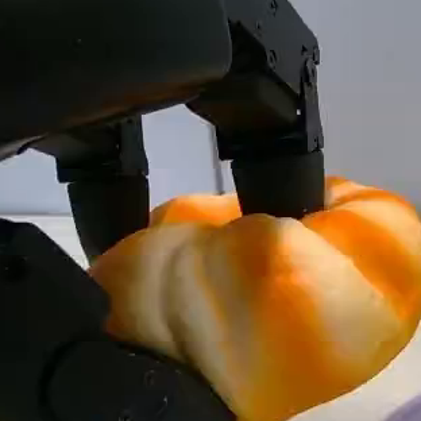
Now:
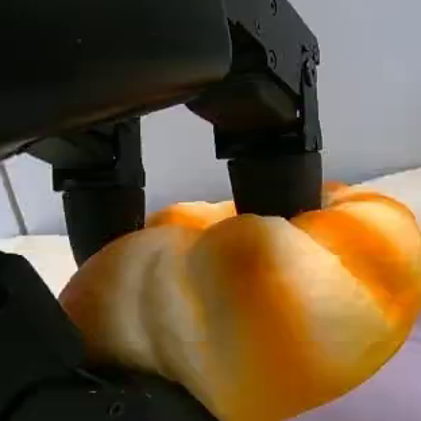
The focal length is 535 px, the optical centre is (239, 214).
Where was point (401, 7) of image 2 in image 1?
out of view
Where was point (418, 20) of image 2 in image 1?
out of view
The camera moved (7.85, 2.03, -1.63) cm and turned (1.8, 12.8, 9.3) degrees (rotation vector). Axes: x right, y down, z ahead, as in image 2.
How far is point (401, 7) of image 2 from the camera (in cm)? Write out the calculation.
Match in image 1: out of view, so can't triangulate
Estimated depth ≈ 41.4 cm
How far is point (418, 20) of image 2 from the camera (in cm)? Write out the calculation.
Match in image 1: out of view, so can't triangulate
Estimated depth ≈ 41.8 cm
